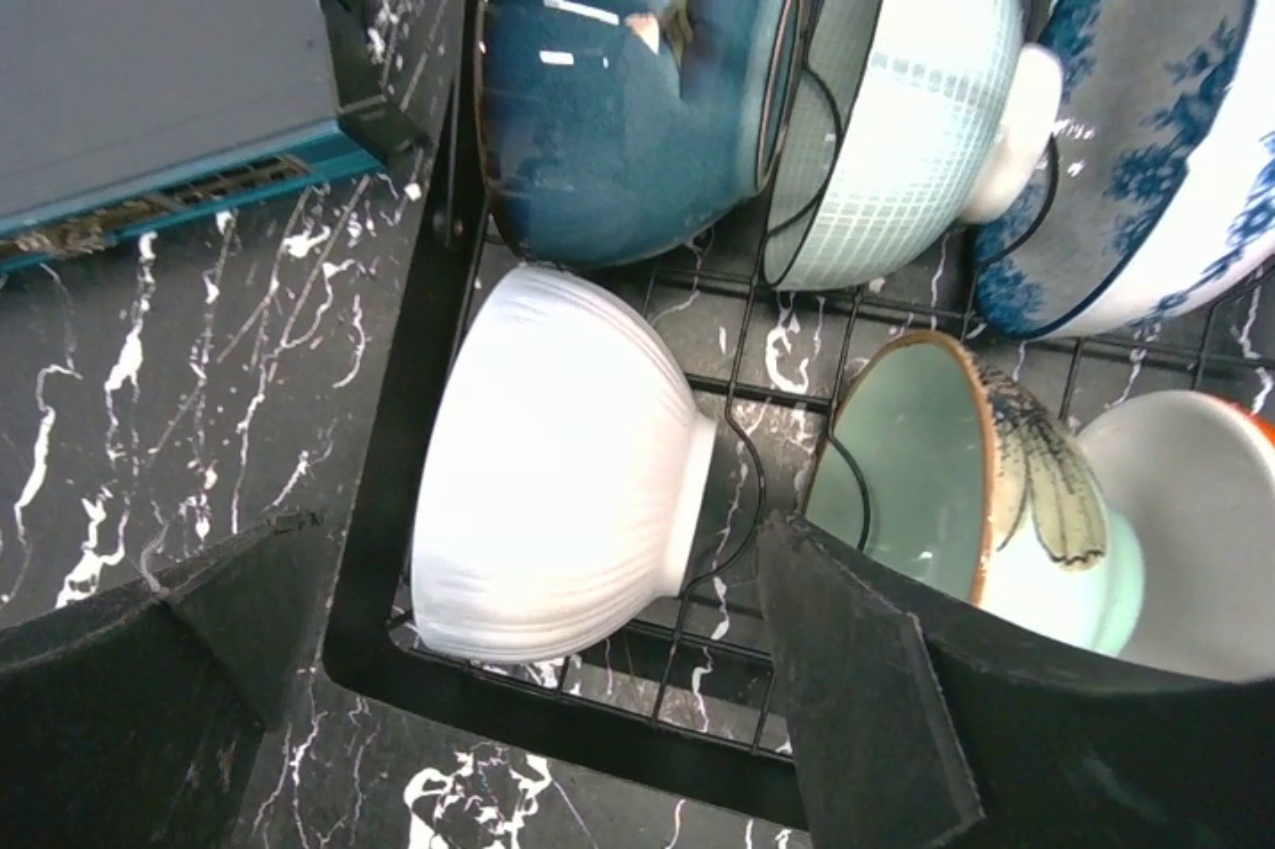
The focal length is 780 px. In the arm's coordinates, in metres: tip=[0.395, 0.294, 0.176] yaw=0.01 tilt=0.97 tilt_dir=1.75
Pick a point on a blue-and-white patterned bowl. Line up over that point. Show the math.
Blue-and-white patterned bowl: at (1193, 116)
Going straight down, the gripper lands at: (582, 519)
Error right in the image ≈ 0.139 m
Error up in the image ≈ 0.088 m
Image right, in the arm's axes = (cos(yaw), sin(yaw)) = (cos(0.01), sin(0.01)) = (1.000, 0.010)
Image up, in the arm's axes = (-sin(yaw), cos(yaw)) = (-0.010, 1.000)
Move = error right × image right + error up × image up = 0.139 × (1.000, 0.010) + 0.088 × (-0.010, 1.000) = (0.138, 0.089) m
Target = tip + move = (0.395, 0.294) + (0.138, 0.089) = (0.533, 0.383) m
Distance to move = √(0.138² + 0.089²) = 0.164 m
Lined up to begin with (within 0.02 m)? 0.164 ≥ 0.02, so no
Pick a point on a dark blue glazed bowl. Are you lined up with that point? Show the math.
Dark blue glazed bowl: at (627, 125)
Going straight down, the gripper lands at: (582, 519)
Error right in the image ≈ 0.014 m
Error up in the image ≈ 0.097 m
Image right, in the arm's axes = (cos(yaw), sin(yaw)) = (cos(0.01), sin(0.01)) = (1.000, 0.010)
Image up, in the arm's axes = (-sin(yaw), cos(yaw)) = (-0.010, 1.000)
Move = error right × image right + error up × image up = 0.014 × (1.000, 0.010) + 0.097 × (-0.010, 1.000) = (0.013, 0.097) m
Target = tip + move = (0.395, 0.294) + (0.013, 0.097) = (0.408, 0.391) m
Distance to move = √(0.013² + 0.097²) = 0.098 m
Lined up (within 0.02 m)? 0.098 ≥ 0.02, so no
